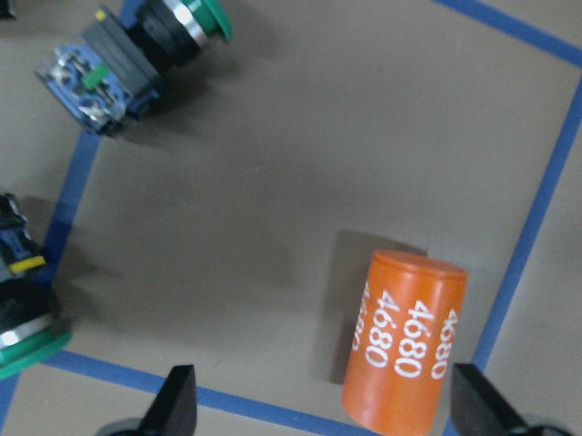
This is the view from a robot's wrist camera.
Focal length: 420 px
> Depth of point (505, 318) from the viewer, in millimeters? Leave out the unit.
242
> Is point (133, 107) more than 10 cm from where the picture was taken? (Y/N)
Y.
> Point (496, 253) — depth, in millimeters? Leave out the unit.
236
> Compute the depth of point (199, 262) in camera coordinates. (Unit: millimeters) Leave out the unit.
214
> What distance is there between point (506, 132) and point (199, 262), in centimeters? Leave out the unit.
17.8
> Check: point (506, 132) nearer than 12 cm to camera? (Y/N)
N.
